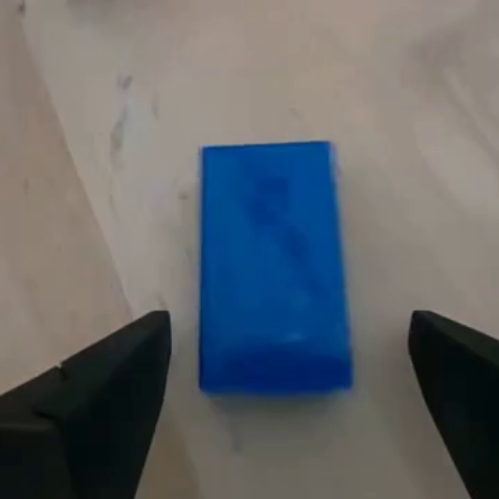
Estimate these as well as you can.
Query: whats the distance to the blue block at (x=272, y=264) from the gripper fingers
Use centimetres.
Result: 1.6 cm
